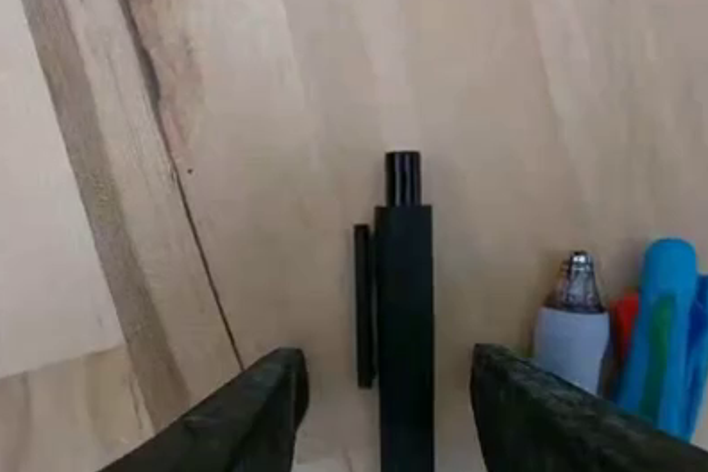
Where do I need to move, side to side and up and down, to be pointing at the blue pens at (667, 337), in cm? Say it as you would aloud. four centimetres to the right, then two centimetres up
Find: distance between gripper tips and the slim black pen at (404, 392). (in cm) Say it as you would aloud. two centimetres
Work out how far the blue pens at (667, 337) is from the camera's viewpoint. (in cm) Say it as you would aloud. nine centimetres
